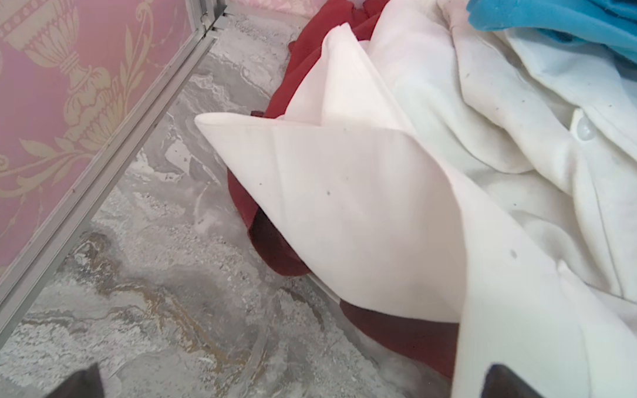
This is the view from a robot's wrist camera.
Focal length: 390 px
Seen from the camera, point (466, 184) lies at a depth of 13 centimetres.
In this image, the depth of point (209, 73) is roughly 39 centimetres.
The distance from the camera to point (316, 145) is 18 centimetres.
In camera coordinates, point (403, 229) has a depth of 17 centimetres.
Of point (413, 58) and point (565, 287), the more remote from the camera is point (413, 58).
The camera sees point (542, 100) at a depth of 23 centimetres.
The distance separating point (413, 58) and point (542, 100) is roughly 7 centimetres.
